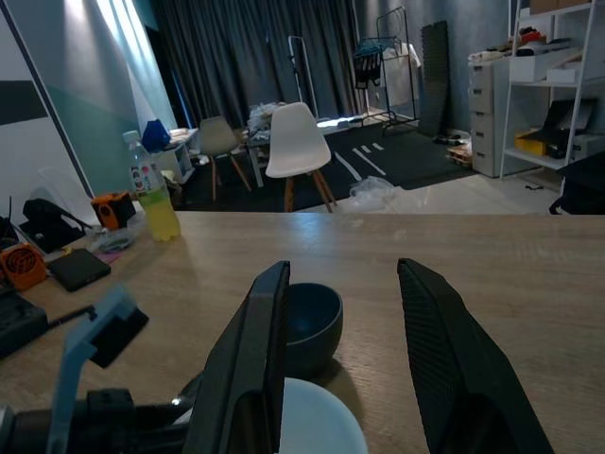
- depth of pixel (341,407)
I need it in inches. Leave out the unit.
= 10
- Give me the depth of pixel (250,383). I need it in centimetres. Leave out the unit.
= 7
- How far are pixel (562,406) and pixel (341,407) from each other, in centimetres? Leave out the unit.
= 15
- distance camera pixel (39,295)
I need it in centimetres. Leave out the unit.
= 64
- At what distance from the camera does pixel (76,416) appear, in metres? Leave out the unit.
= 0.21
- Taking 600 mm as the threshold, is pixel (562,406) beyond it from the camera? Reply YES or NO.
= NO
